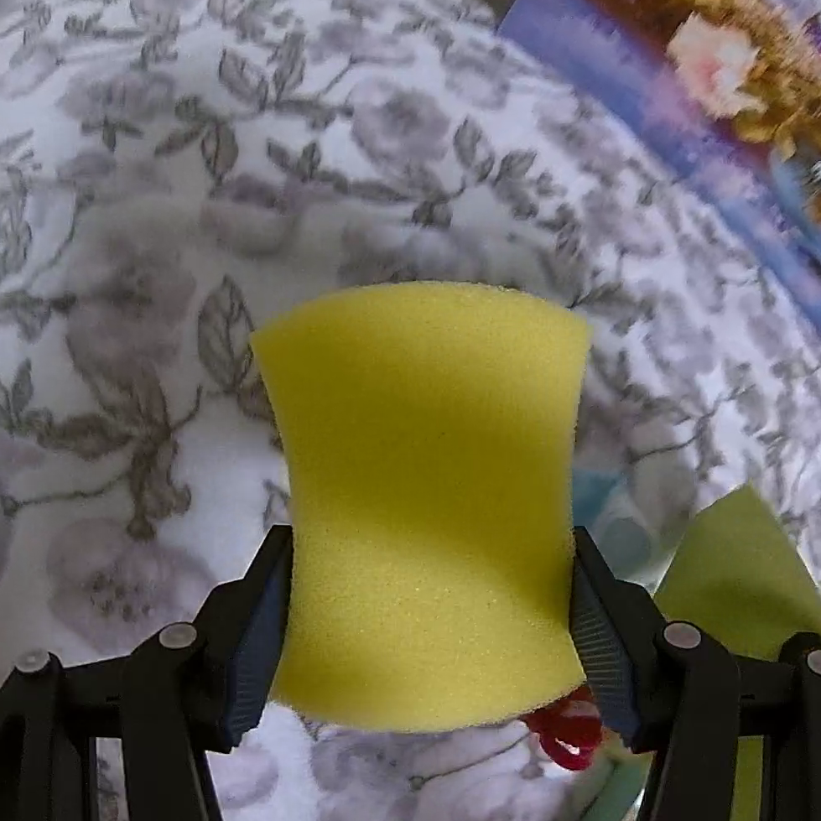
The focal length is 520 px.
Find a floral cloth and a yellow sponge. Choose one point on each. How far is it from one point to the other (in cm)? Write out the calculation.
Floral cloth: pixel (108, 181), depth ≈ 20.5 cm
Yellow sponge: pixel (427, 500), depth ≈ 10.3 cm
Offset across the image ≈ 20.5 cm
Depth offset = 20.5 − 10.3 = 10.2 cm
Total distance = √(offset across the image² + depth offset²) = √(20.5² + 10.2²) = 22.9 cm
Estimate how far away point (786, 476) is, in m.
0.311
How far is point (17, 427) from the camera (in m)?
0.168
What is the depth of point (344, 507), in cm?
10.2
